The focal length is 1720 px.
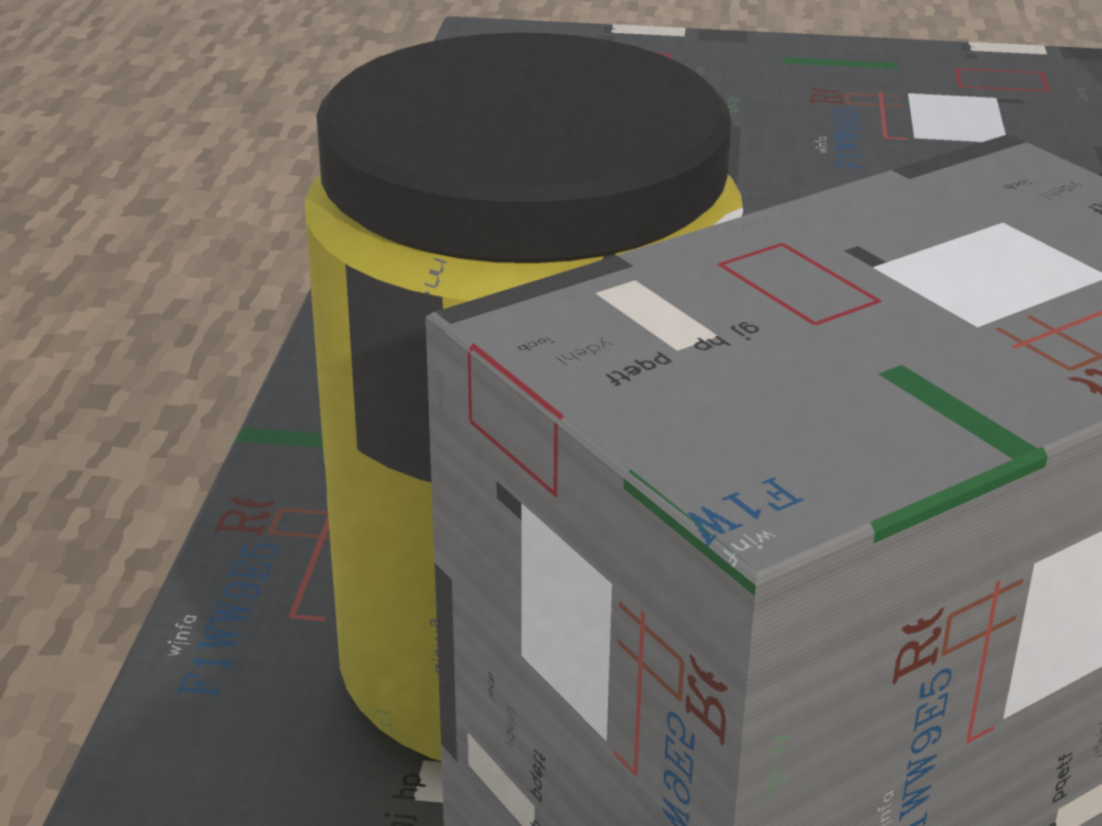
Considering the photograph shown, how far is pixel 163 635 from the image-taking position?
0.408 meters

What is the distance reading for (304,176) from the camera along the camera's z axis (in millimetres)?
2853

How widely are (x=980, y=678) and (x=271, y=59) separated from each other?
3239mm

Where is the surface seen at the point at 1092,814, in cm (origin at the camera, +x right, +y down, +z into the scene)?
(7.0, 5.2, 22.4)

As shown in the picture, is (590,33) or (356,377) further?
(590,33)

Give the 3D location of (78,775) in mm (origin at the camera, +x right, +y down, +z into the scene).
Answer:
(-101, 78, 369)

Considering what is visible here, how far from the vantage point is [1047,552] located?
18.6 cm

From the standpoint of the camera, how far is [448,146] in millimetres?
309

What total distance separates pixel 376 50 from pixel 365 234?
311.3 cm

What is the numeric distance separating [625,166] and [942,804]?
5.50 inches

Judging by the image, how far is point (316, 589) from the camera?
0.423 m

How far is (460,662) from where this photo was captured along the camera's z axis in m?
0.223

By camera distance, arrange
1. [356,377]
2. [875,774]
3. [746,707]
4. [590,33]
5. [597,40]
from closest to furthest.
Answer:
[746,707] < [875,774] < [356,377] < [597,40] < [590,33]

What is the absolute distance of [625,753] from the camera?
0.628 feet

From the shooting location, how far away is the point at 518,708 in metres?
0.212

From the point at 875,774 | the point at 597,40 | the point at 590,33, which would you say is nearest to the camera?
the point at 875,774

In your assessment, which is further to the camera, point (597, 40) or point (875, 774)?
point (597, 40)

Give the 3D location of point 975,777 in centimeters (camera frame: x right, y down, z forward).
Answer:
(5.0, 4.3, 20.1)

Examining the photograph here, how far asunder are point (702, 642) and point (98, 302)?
2.418 meters

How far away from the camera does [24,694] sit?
5.854 feet

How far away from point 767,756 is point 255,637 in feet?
0.828

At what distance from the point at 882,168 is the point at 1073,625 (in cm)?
45.6
